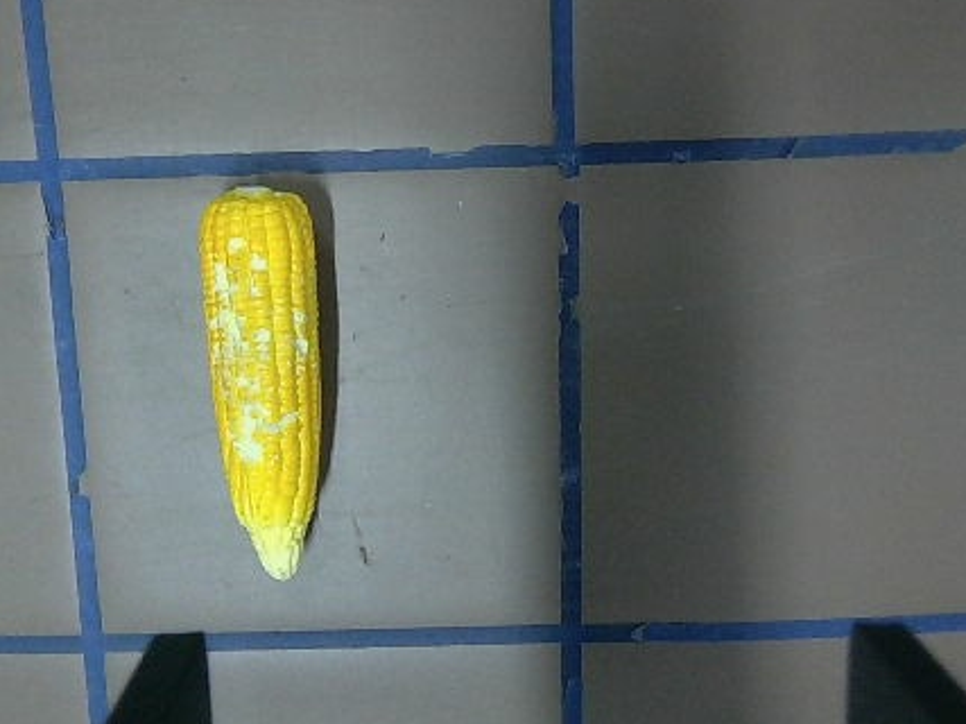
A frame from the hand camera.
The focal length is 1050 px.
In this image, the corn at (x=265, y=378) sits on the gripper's left.
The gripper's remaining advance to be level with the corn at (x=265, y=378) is 28.5 cm.
